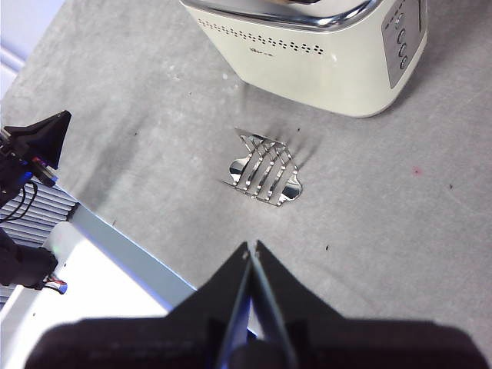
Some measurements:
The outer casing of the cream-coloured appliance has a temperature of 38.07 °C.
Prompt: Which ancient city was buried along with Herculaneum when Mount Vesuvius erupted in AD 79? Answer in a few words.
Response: Pompeii

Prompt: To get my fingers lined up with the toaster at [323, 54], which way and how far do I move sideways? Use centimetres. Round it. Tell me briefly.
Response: 7 cm right, more or less.

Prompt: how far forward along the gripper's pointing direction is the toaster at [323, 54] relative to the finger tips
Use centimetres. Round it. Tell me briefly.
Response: 24 cm or so.

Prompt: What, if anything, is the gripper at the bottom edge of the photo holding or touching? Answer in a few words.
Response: Nothing that can be seen

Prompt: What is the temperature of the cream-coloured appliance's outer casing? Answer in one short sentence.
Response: The outer casing is at 38.07 °C.

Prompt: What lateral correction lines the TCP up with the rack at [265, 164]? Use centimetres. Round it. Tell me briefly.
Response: My estimate is 2 cm right.

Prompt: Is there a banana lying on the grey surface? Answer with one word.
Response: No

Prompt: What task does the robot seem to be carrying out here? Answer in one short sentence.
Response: The robot seems to be doing a toast-making task with a toaster and a metal rack.

